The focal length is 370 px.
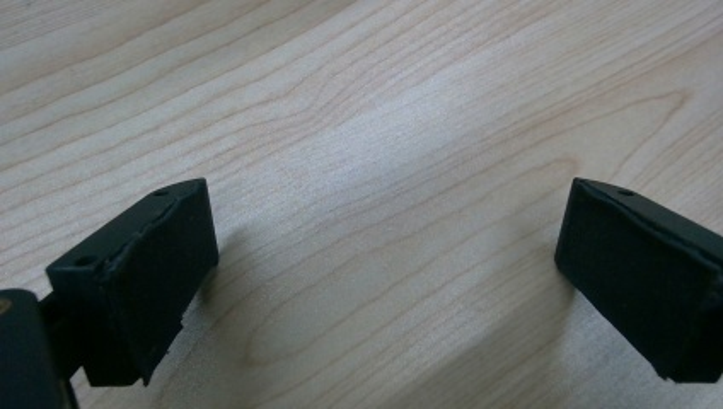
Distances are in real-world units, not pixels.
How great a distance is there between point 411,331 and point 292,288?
0.033 m

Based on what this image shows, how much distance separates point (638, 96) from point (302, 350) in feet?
0.437

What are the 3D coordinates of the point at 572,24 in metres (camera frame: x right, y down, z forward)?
(0.078, -0.067, 0.135)

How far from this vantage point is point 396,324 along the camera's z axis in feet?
0.307

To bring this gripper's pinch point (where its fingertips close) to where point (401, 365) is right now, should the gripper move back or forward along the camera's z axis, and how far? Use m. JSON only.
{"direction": "back", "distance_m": 0.022}

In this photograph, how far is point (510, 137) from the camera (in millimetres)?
116

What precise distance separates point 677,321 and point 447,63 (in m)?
0.097

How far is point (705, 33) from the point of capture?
13.4 cm

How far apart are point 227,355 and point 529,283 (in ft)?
0.261

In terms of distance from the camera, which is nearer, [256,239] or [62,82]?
[256,239]

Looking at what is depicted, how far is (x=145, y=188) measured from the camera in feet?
0.355

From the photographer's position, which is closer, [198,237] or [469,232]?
[198,237]

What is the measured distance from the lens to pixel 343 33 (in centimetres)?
13.2

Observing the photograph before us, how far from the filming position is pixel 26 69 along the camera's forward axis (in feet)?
0.410

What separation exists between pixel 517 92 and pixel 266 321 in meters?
0.105

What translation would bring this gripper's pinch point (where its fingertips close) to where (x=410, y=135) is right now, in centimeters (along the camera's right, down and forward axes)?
(0.5, -2.4, 0.4)

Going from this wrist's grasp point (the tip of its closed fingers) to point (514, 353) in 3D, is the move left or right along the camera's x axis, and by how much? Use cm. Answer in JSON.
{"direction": "right", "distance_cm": 2.8}

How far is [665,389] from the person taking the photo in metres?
0.088

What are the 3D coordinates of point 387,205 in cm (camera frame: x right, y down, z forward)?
(0.7, 0.0, 10.6)

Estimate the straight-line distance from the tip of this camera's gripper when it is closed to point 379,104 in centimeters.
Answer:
3.6

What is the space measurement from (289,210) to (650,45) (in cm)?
14.0

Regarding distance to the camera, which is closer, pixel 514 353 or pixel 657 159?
pixel 514 353

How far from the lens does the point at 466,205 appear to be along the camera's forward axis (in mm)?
106

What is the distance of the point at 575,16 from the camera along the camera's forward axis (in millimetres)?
137

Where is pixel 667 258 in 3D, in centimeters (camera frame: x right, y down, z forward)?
(5.2, 0.9, 6.2)

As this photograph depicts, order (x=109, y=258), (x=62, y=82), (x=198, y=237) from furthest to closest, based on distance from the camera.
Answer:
(x=62, y=82)
(x=198, y=237)
(x=109, y=258)

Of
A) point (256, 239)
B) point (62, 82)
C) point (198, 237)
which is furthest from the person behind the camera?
point (62, 82)
